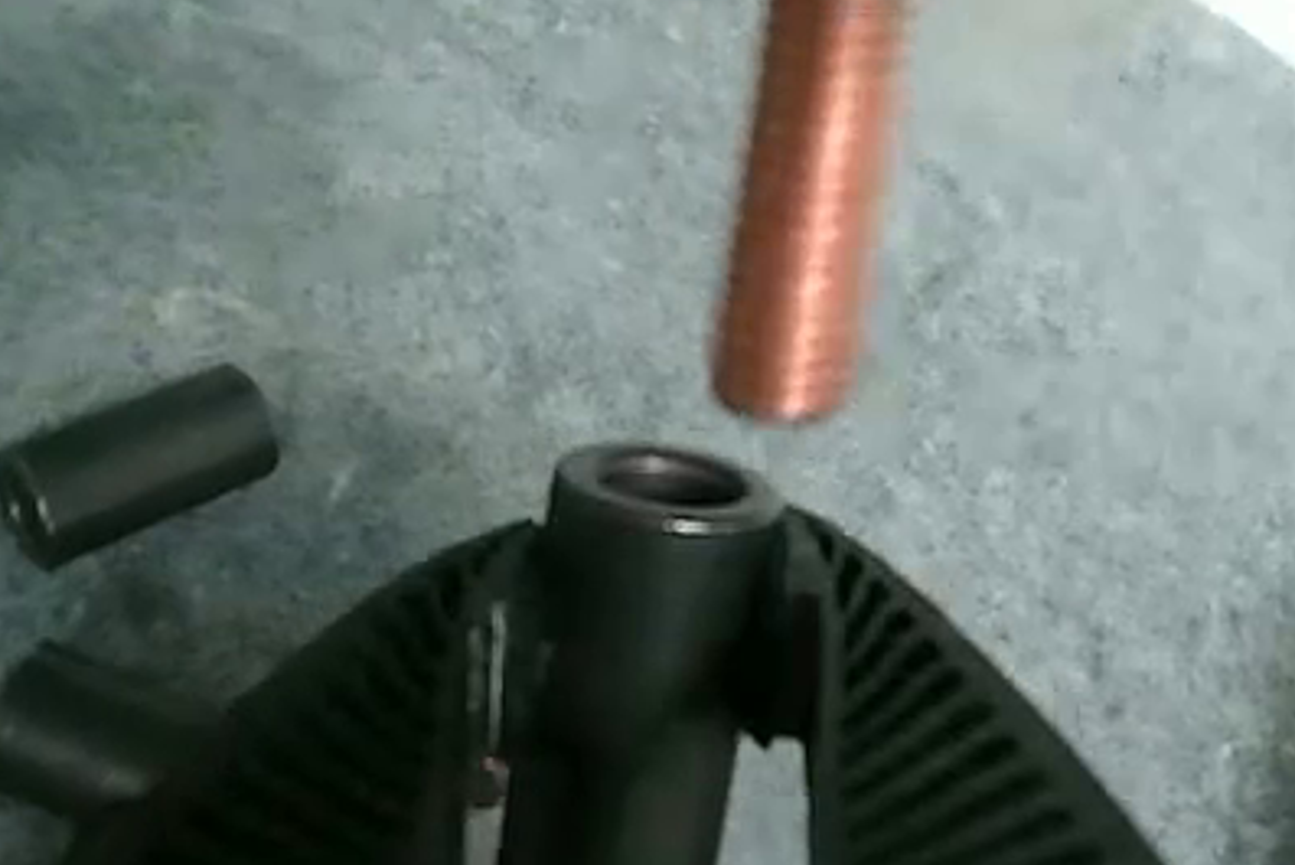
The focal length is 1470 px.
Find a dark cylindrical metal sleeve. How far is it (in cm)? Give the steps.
Position in the image: (96, 478)
Endpoints: (111, 406), (159, 517)
Size in the image = √((159 - 111)² + (517 - 406)²) = 121 px
True size ≈ 1.6 cm
Depth = focal length · true size / size in the image = 1470 · 1.6 / 121 = 19.4 cm
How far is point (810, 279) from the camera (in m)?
0.084
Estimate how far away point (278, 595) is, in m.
0.201
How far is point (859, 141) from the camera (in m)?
0.082
